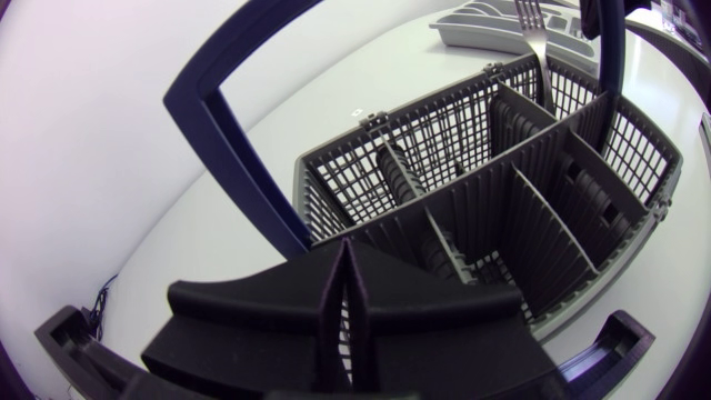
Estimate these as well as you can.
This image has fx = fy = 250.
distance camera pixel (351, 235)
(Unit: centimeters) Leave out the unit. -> 11.3
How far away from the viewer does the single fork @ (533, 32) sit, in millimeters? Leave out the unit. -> 137
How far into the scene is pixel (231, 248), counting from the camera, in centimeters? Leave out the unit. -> 32.0
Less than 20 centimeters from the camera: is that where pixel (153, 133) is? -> nope
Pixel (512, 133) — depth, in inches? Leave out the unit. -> 6.0
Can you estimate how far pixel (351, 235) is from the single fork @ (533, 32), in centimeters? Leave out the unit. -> 21.4
